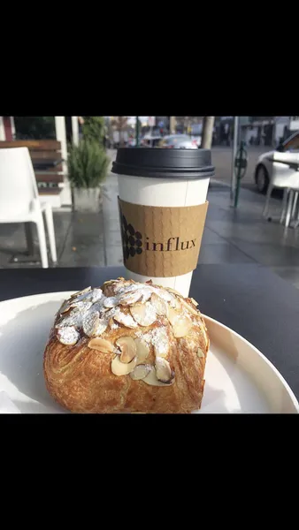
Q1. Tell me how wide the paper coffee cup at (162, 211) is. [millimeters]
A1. Approximately 82 millimeters.

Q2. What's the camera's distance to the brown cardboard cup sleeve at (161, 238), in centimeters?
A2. Approximately 46.8 centimeters.

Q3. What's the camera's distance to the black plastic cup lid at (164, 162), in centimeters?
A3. Approximately 44.1 centimeters.

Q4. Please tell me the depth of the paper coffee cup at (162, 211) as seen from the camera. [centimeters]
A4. Approximately 45.8 centimeters.

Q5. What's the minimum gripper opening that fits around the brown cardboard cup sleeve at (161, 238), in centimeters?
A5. Approximately 7.7 centimeters.

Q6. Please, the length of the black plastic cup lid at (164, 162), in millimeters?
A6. Approximately 90 millimeters.

